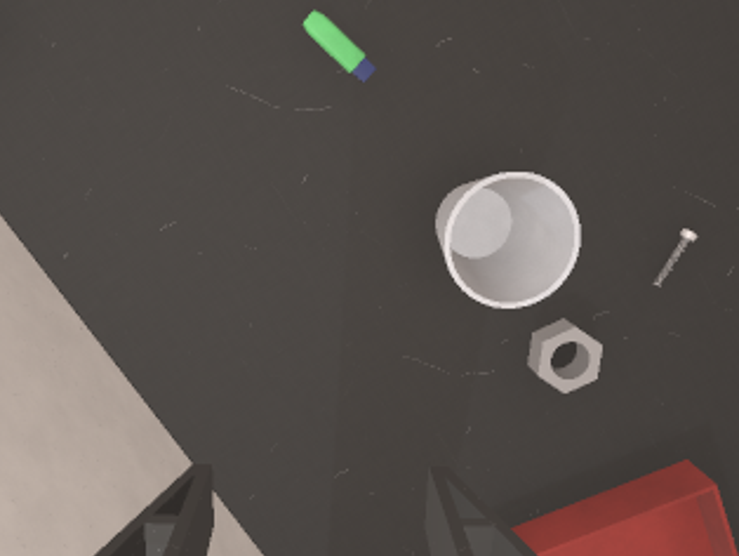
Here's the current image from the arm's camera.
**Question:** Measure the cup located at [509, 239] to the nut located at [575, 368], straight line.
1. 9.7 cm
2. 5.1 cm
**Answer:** 1

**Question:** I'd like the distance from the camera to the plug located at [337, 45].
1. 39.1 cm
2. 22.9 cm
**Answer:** 1

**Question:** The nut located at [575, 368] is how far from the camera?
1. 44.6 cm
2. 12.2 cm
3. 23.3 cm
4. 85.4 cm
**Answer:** 1

